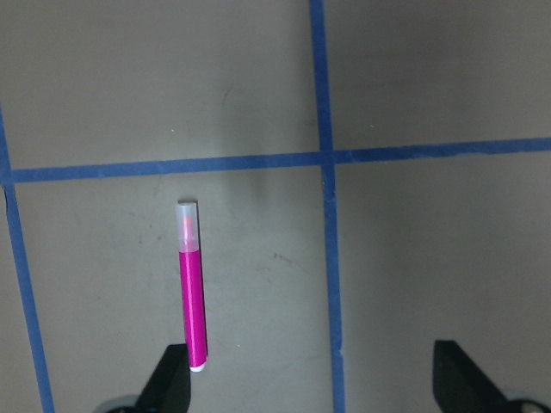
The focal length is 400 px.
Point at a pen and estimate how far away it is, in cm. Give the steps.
Pixel: (186, 210)
Edge pixels: (186, 203), (198, 371)
Apparent size = √((198 − 186)² + (371 − 203)²) = 168 px
Physical size ≈ 13.7 cm
Depth = focal length × physical size ÷ apparent size = 400 × 13.7 ÷ 168 = 32.6 cm
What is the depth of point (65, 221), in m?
0.302
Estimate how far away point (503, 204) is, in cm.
30.5
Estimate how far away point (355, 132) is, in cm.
29.4
